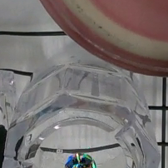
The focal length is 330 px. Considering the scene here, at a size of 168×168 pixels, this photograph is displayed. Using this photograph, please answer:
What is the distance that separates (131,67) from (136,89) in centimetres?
14.6

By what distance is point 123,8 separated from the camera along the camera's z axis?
3.33 inches

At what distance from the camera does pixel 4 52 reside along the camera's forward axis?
252 millimetres

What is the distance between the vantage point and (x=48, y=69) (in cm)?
24.4

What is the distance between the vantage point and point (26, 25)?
243 mm

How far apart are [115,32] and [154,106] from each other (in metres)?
0.16

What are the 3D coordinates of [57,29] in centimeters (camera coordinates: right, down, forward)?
(-1.9, -3.9, 23.9)

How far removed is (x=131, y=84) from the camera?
233 millimetres

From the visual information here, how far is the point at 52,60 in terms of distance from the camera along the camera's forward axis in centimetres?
24.5

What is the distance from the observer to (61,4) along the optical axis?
0.09 m

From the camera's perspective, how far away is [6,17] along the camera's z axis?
0.24 meters

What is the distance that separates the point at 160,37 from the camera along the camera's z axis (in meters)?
0.09

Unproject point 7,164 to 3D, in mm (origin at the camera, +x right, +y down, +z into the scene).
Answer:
(-33, 35, 140)

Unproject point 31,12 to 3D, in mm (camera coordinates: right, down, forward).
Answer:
(-38, -51, 239)

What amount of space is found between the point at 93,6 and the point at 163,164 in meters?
0.19

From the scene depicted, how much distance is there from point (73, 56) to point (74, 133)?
6.0cm
